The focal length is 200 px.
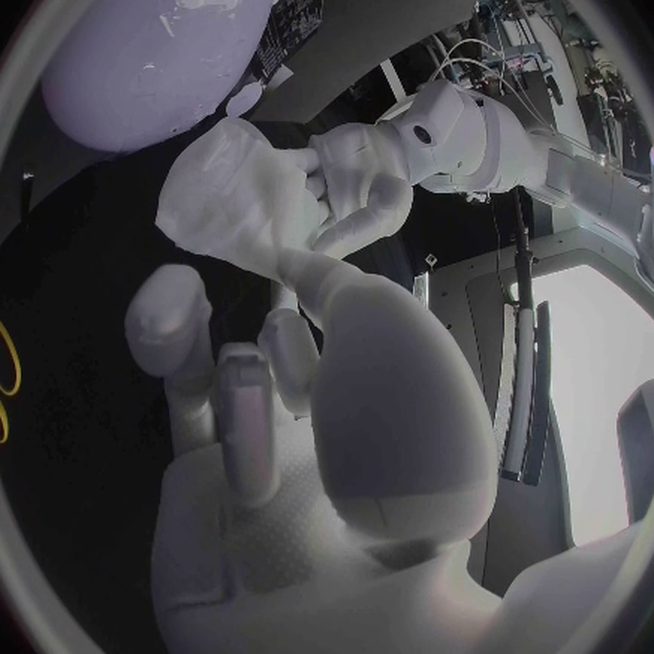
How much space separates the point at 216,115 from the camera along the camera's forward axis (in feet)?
0.866

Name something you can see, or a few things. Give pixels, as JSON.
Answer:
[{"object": "mask", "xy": [235, 196]}, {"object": "balloon", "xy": [153, 48]}]

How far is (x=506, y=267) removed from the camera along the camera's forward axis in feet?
5.973

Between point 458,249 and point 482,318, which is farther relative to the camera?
point 458,249

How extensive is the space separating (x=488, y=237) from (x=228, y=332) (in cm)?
303.9

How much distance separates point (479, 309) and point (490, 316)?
141 millimetres

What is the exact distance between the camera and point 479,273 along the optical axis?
78.65 inches

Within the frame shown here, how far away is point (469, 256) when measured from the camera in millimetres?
2280

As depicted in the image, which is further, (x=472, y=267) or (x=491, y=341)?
(x=472, y=267)

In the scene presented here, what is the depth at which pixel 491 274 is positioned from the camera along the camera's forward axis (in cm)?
188.3

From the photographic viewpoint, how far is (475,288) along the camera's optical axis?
6.260 feet

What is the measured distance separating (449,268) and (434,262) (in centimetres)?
22.0

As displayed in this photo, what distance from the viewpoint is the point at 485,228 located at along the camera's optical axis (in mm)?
2033

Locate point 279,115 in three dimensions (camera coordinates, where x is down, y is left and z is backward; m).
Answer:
(-0.452, 0.128, -0.415)

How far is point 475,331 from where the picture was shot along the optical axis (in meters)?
1.589

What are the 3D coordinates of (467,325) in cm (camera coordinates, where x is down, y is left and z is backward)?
(-0.8, -136.8, -167.7)

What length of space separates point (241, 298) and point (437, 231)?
257.0 centimetres
